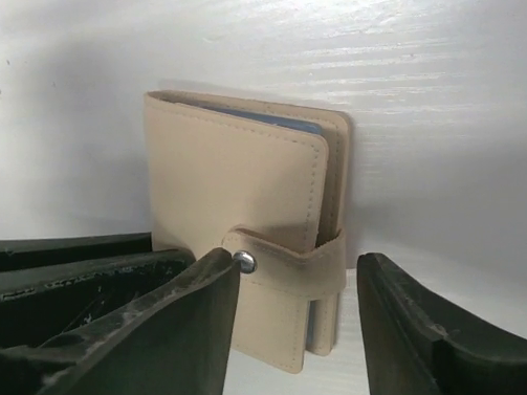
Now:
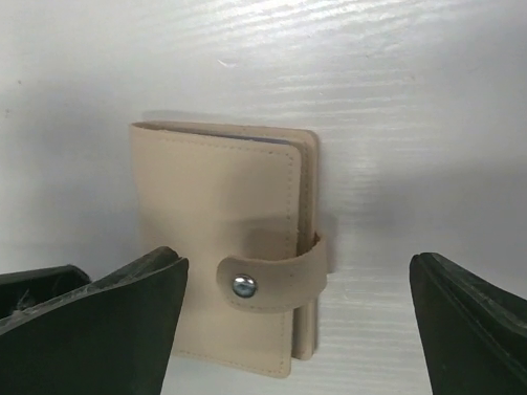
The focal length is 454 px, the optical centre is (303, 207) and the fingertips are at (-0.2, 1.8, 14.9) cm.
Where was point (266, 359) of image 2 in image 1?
[281, 352]
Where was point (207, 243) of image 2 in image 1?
[222, 229]
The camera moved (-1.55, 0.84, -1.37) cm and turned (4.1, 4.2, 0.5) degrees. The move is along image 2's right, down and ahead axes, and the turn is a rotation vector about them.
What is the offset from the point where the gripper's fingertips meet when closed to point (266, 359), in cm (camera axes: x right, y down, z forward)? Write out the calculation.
Match in image 1: (281, 352)
Lens distortion: small
Without the rotation = (281, 352) rotated by (-4.1, -4.2, -0.5) degrees = (248, 390)
Shift in y = 390 - 359 = 31 px
Pixels from centre = 390 - 207 = 183 px
Depth = (focal length × move down - pixels from centre × move ahead) / shift = (454 × 0.84 - 183 × (-1.37)) / 31 = (381.36 - (-250.71)) / 31 = 632.07 / 31 = 20.4 cm
Right of the camera = (x - centre x) × depth / focal length = (266 - 303) × 20.4 / 454 = -1.7 cm
Down from the camera = (y - centre y) × depth / focal length = (359 - 207) × 20.4 / 454 = 6.8 cm
Offset = (right, down, depth) - fingertips = (-1.7, 6.8, 20.4) - (-0.2, 1.8, 14.9) = (-1.5, 5.0, 5.5) cm
Between the fingers? no
